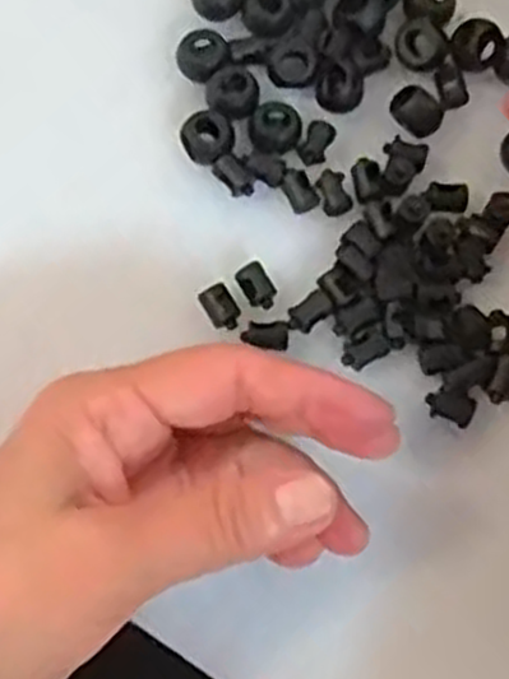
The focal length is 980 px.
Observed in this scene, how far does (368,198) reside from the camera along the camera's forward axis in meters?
0.320

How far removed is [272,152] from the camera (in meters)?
0.322

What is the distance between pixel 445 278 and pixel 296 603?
0.364ft

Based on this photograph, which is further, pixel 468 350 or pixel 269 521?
pixel 468 350

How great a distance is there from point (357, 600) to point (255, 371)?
0.083 m

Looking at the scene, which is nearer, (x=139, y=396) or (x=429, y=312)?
(x=139, y=396)

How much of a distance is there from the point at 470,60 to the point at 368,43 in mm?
35

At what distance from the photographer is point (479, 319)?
1.028 feet

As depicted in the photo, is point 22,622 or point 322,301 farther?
point 322,301

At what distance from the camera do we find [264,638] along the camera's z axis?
0.290m

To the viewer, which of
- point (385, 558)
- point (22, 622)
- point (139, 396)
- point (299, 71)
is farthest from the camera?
point (299, 71)

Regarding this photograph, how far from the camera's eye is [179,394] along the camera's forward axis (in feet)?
0.842

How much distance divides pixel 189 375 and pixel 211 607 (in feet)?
0.251

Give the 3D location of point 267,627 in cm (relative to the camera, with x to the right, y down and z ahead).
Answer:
(0.4, 8.4, 29.1)

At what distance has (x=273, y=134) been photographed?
323mm

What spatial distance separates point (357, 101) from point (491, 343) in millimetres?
92

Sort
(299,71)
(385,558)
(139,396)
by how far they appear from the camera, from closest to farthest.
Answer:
(139,396)
(385,558)
(299,71)

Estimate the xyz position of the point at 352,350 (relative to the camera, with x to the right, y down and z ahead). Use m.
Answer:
(0.031, 0.003, 0.309)

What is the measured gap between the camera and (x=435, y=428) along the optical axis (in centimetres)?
30.5

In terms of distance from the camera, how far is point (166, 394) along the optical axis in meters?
0.256

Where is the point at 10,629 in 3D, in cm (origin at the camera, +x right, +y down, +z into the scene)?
(-5.7, 6.8, 22.9)

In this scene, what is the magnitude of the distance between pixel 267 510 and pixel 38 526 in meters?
0.055

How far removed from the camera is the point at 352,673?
0.293 meters
